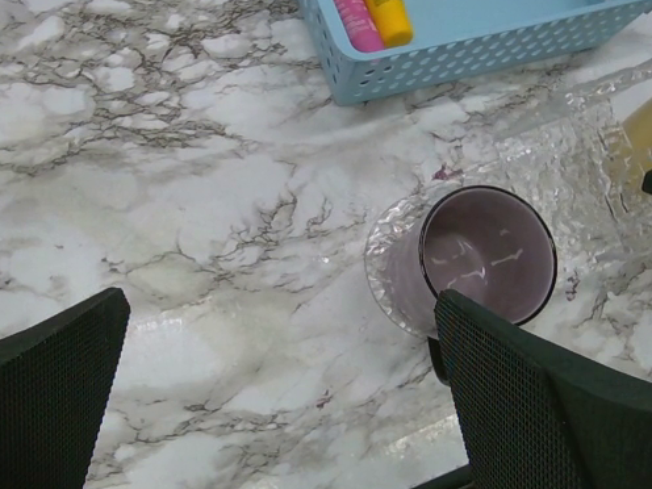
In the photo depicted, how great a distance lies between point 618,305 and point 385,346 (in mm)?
197

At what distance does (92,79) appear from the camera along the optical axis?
0.393m

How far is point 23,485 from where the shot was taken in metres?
0.093

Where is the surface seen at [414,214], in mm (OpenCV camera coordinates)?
(70, -23, 410)

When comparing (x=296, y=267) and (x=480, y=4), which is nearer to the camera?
(x=296, y=267)

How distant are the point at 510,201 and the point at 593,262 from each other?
147 mm

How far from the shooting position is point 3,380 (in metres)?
0.087

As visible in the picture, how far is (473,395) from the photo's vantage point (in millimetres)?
118

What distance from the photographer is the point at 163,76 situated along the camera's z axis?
40.3cm

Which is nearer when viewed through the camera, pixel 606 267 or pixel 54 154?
pixel 54 154

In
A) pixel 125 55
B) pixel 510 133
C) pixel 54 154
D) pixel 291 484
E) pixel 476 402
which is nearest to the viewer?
pixel 476 402

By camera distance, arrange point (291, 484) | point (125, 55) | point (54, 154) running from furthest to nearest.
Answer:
point (125, 55) > point (54, 154) > point (291, 484)

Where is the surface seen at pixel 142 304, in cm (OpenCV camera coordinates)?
(-13.0, 4.2, 35.9)

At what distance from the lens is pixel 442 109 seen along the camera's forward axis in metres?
0.438

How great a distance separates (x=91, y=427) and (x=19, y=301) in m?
0.271

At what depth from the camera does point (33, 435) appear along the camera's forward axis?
96 millimetres

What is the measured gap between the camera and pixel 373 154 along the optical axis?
0.417 meters

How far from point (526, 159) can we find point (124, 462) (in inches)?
15.02

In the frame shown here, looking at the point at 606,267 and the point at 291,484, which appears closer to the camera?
the point at 291,484

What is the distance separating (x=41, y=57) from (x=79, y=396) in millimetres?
369

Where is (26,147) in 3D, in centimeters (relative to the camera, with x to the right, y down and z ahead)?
(-22.3, -7.2, 37.1)

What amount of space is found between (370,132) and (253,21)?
0.450ft

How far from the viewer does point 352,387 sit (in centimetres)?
37.1
